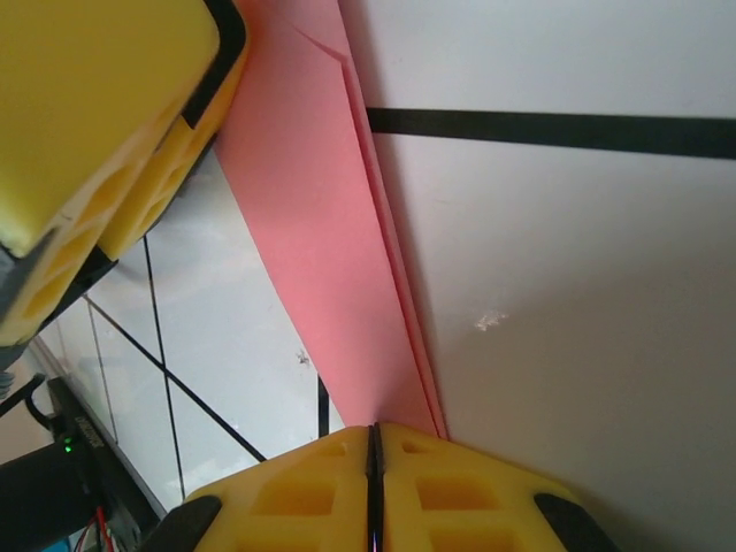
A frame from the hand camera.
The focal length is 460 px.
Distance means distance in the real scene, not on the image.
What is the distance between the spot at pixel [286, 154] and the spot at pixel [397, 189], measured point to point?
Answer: 27 millimetres
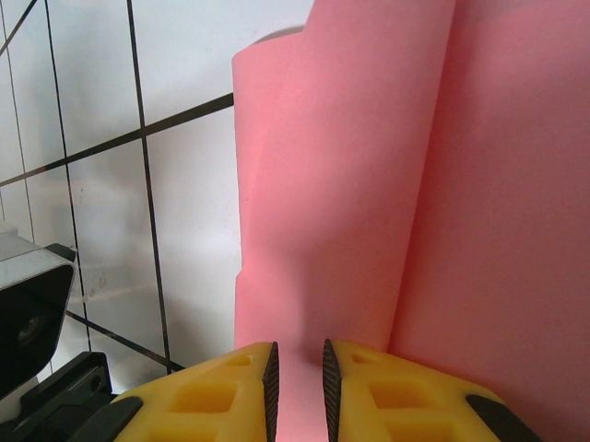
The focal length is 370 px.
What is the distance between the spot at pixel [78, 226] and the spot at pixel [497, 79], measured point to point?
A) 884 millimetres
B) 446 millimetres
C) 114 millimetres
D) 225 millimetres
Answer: D)
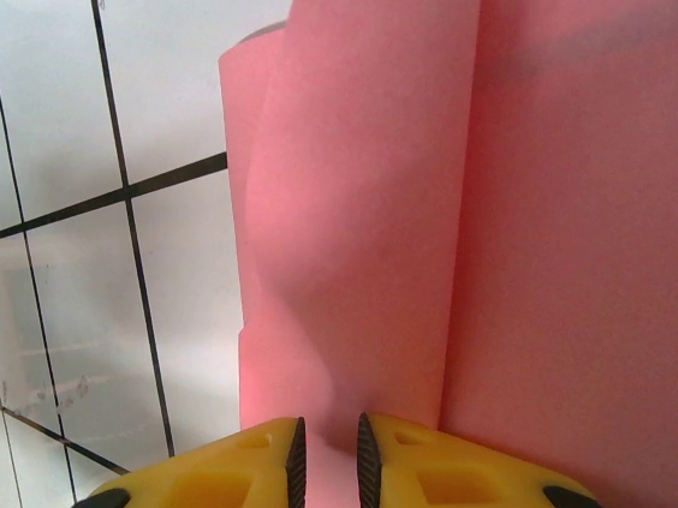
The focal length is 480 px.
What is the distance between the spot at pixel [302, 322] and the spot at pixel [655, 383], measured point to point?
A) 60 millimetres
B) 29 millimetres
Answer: A)
